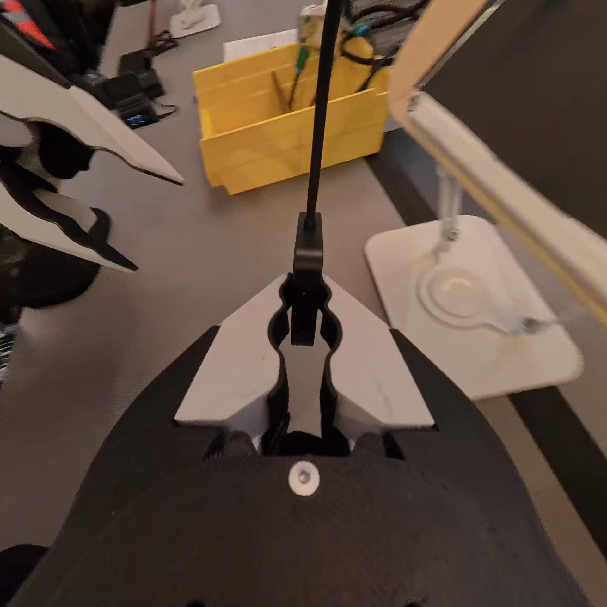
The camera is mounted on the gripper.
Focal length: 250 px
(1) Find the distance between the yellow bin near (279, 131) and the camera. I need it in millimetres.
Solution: about 359 mm
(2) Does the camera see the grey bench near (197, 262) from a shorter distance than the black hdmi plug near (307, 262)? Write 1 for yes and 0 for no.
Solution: 0
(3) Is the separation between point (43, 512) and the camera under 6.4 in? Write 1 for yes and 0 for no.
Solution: 0
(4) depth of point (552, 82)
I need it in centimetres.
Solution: about 14.3 cm
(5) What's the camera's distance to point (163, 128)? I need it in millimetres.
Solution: about 573 mm
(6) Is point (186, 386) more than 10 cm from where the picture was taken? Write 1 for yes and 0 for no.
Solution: 0
